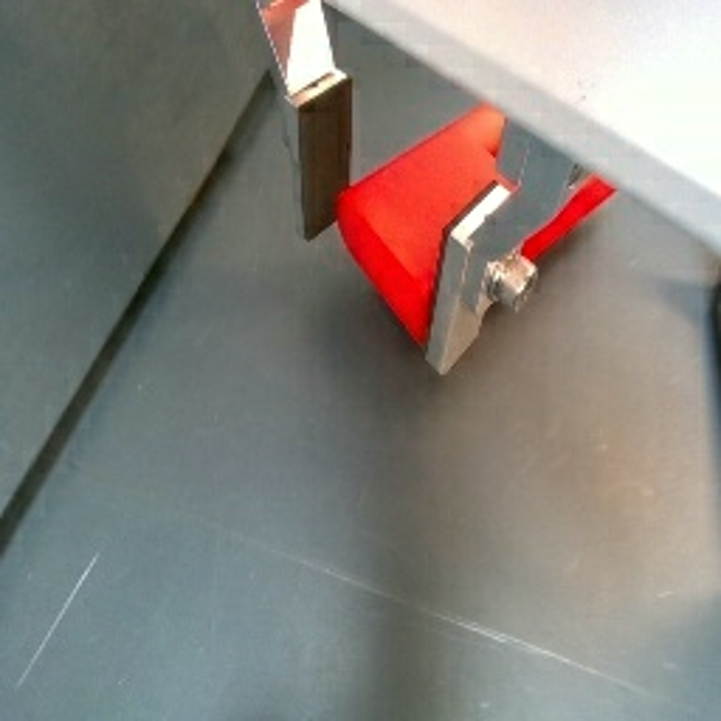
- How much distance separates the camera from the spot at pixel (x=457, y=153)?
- Somewhere near 17.4 centimeters.
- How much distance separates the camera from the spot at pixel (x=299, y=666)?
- Somewhere near 11.7 centimeters.
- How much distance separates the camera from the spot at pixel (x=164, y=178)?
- Somewhere near 18.3 centimeters.
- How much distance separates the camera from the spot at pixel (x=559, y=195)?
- Somewhere near 9.1 centimeters.
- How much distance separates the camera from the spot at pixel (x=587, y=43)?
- Somewhere near 6.2 centimeters.
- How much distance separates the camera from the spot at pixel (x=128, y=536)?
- Somewhere near 13.5 centimeters.
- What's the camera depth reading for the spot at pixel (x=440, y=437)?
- 14.3 centimeters from the camera.
